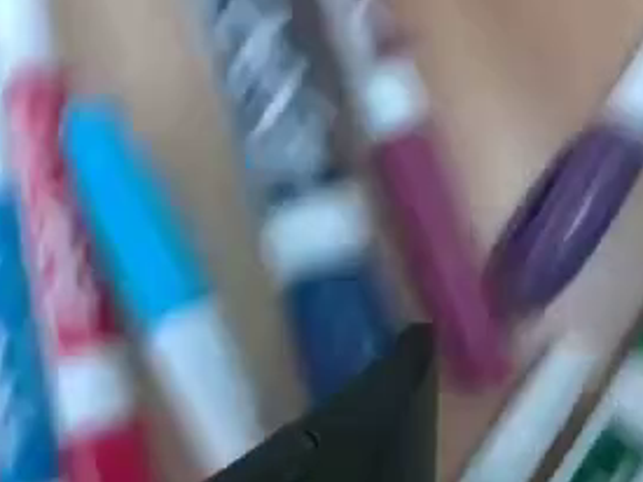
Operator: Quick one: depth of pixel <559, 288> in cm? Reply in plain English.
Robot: From where the picture was taken, pixel <559, 288> is about 12.8 centimeters away.
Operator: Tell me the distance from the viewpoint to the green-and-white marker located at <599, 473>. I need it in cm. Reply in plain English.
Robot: The scene depth at the green-and-white marker located at <599, 473> is 12.2 centimeters.
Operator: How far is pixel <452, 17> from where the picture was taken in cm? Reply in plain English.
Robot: From where the picture was taken, pixel <452, 17> is about 14.7 centimeters away.
